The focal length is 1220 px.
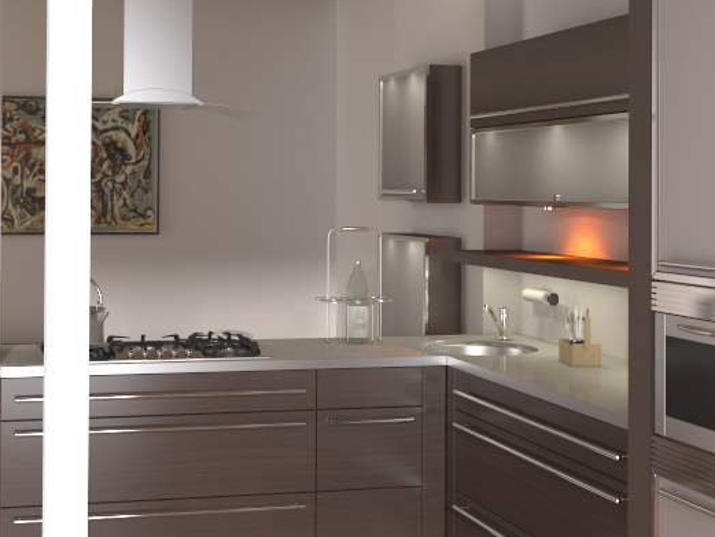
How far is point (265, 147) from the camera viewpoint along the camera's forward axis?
7.33 meters

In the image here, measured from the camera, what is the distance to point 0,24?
3983mm

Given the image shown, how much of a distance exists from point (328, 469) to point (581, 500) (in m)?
1.06

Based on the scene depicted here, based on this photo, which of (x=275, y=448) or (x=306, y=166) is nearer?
(x=275, y=448)

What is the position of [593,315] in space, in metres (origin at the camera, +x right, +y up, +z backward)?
(0.86, -0.17, -4.64)

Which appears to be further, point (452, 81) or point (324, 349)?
point (452, 81)

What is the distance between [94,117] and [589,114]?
3.76 m

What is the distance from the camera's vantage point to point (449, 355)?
4524 mm

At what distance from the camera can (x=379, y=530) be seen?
446 centimetres

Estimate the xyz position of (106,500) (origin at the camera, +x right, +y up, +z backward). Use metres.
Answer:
(-0.85, -0.79, -4.13)

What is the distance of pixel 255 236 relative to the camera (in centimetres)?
735

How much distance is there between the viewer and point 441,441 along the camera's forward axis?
4.52 metres

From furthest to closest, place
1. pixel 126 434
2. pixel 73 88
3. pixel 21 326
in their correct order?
pixel 21 326 → pixel 126 434 → pixel 73 88

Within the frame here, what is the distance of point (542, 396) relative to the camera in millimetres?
3818

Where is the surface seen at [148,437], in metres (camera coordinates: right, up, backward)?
(-0.71, -0.58, -4.17)

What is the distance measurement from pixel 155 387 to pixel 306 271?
3350mm

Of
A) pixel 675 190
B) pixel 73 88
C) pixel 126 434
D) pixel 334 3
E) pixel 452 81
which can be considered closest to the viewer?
pixel 73 88

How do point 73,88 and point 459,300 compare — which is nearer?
point 73,88

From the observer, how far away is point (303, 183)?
7.42 meters

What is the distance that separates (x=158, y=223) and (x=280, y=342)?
2561 millimetres

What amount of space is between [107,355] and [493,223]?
179cm

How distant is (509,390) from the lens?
403 centimetres

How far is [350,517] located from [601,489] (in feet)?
3.99
